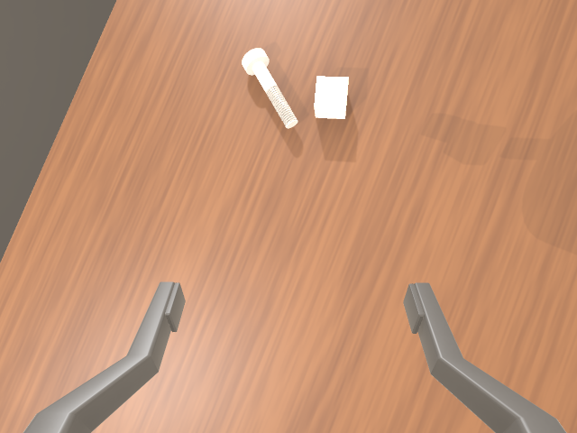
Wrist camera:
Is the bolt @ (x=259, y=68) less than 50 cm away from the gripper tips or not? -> yes
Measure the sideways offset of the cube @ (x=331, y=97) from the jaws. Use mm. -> right 30 mm
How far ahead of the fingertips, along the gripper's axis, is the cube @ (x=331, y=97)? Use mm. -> 197 mm
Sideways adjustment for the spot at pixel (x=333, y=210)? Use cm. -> right 3.4 cm
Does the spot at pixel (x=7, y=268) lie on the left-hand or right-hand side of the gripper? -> left
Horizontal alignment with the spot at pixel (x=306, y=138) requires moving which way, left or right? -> right
